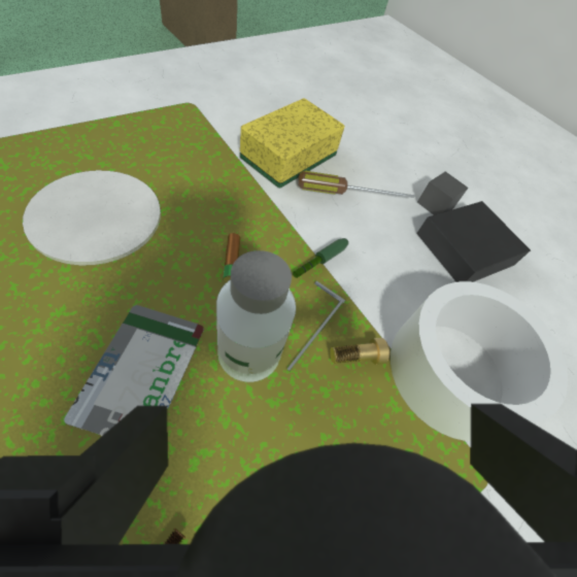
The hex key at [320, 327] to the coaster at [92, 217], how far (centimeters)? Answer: 20 cm.
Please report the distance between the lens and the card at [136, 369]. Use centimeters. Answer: 24 cm.
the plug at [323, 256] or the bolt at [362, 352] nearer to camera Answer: The bolt.
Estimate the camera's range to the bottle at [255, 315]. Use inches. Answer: 7 in.
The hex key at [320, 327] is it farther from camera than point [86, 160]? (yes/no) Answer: No.
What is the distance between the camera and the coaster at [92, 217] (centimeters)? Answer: 30 cm.
